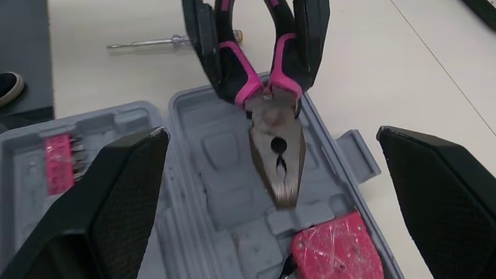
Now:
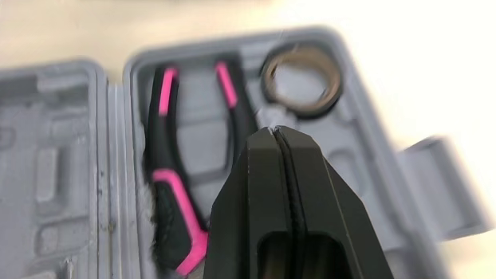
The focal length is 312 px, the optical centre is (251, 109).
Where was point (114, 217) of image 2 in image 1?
[183, 191]
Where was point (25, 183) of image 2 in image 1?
hidden
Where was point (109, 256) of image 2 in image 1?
[185, 212]
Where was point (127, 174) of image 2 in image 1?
[185, 167]
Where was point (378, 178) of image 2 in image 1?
[324, 157]
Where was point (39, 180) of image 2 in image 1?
hidden
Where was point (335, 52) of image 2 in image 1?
hidden
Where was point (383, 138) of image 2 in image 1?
[325, 134]
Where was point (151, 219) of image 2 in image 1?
[203, 191]
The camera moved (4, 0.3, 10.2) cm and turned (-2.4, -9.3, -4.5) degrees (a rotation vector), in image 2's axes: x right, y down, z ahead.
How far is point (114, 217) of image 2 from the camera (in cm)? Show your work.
Same point in image 1: (183, 191)
Lens distortion: small
Corrected for the turn = (183, 191) rotated by (2.4, 9.3, 4.5) degrees = (230, 172)
Parallax in x = 230 - 114 = 116 px
Pixels from centre = 230 - 251 = -21 px
Depth = (focal length * move right - pixels from centre * move ahead) / parallax = (312 * 4 - (-21) * 10.2) / 116 = (1248 - (-214.2)) / 116 = 1462.2 / 116 = 12.6 cm
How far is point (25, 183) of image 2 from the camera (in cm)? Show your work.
Same point in image 1: hidden, so can't triangulate
Depth by eye: about 14.5 cm
